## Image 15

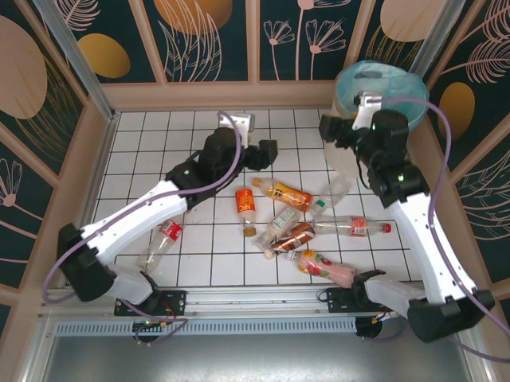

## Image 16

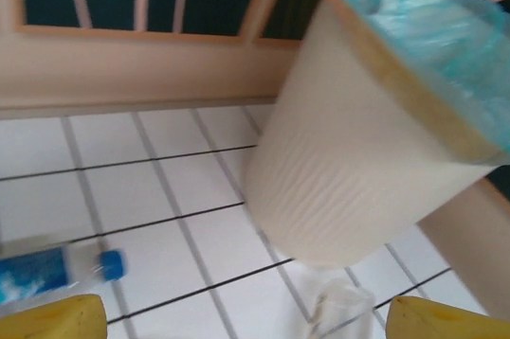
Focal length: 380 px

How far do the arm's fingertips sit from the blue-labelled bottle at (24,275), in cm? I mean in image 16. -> 30.2 cm
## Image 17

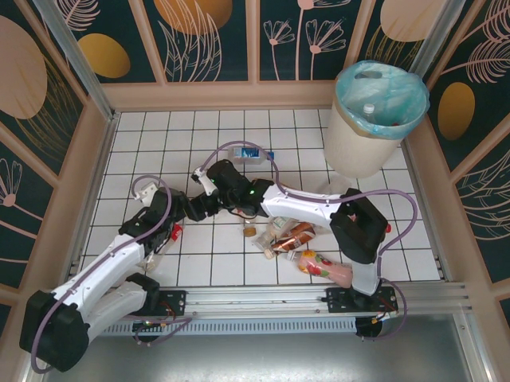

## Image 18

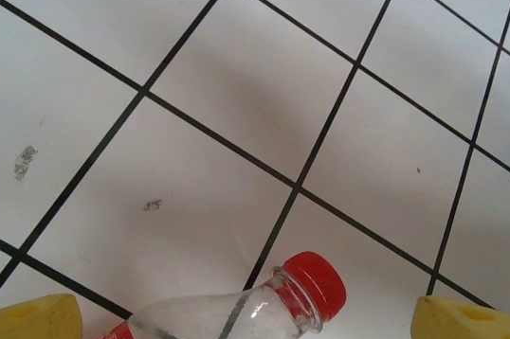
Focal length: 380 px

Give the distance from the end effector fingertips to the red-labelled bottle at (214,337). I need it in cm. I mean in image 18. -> 9.6 cm
